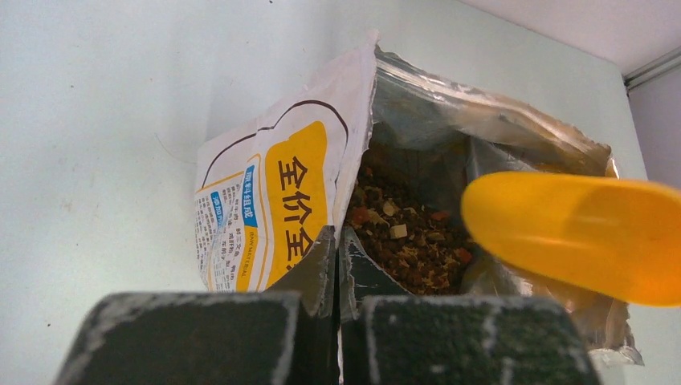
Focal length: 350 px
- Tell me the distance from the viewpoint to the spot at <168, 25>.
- approximately 415 mm
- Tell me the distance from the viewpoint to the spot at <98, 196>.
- approximately 336 mm
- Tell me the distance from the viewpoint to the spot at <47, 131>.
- approximately 337 mm
